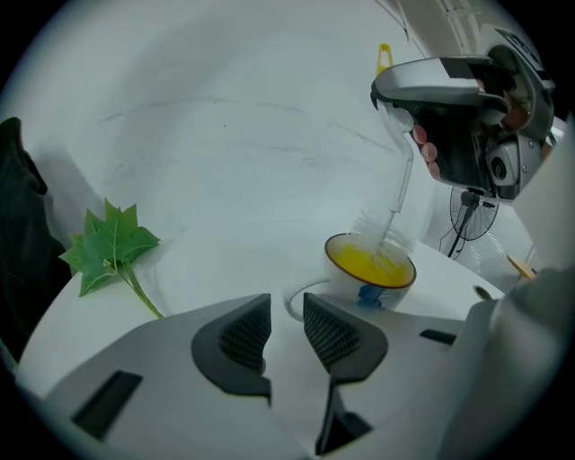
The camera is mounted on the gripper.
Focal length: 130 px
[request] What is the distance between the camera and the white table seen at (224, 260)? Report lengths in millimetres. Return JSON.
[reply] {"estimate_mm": 296}
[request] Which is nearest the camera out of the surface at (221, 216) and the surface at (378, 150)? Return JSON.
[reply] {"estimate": "surface at (221, 216)"}
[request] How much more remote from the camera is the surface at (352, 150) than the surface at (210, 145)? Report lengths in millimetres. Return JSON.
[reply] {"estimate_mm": 144}
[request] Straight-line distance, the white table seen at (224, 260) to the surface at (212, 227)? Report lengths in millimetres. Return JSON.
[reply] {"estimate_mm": 112}
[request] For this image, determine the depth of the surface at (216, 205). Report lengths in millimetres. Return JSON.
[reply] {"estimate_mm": 331}
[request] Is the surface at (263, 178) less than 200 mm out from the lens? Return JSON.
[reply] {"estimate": false}
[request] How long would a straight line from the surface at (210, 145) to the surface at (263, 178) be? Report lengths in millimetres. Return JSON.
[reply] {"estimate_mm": 157}
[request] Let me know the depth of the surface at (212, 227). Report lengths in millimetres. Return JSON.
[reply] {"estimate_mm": 348}
